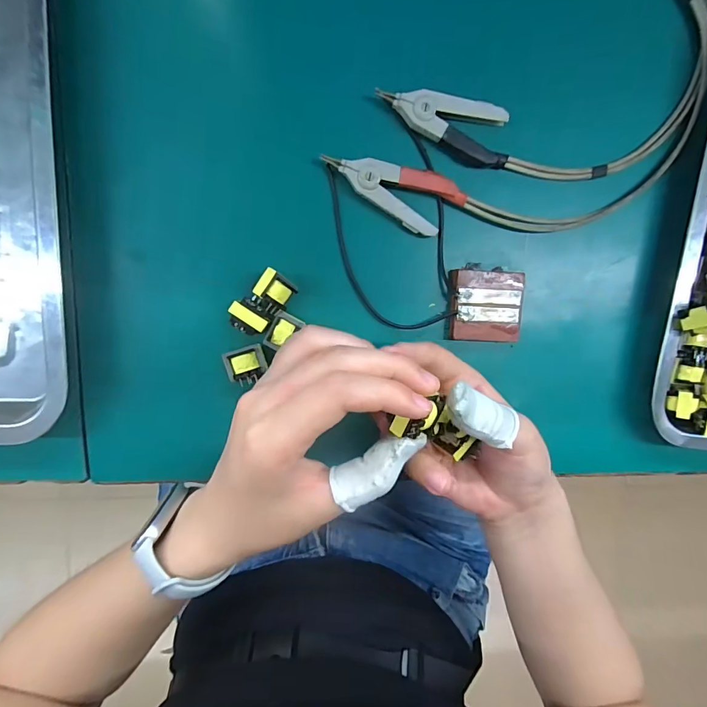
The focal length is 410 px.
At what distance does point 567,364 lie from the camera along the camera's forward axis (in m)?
0.30

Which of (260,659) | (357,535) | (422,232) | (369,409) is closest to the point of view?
(369,409)

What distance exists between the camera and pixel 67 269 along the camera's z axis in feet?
0.81

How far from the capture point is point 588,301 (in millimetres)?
295

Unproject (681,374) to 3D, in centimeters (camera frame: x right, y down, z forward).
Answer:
(24.0, 1.6, 29.3)

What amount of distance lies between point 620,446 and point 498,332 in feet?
0.46

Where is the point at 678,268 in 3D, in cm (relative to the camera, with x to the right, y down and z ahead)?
(22.5, -5.9, 27.8)

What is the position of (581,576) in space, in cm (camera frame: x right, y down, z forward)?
(16.1, 15.7, 28.3)

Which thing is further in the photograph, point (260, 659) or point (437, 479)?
point (260, 659)

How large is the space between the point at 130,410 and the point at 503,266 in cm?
28.4

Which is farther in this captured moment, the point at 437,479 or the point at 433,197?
the point at 433,197

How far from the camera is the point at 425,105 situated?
0.26 m

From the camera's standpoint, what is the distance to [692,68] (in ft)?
0.91

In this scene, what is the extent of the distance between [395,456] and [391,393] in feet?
0.12

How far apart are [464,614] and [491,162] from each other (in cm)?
43.6

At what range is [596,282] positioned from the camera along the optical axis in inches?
11.62

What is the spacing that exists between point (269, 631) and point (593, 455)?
30.4 cm

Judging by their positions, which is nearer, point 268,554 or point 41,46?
point 41,46

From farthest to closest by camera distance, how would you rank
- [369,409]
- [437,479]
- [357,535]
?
[357,535]
[437,479]
[369,409]

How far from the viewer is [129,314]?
0.928ft

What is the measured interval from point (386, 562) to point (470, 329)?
0.860ft

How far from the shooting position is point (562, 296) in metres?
0.29

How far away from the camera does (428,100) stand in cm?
25.8
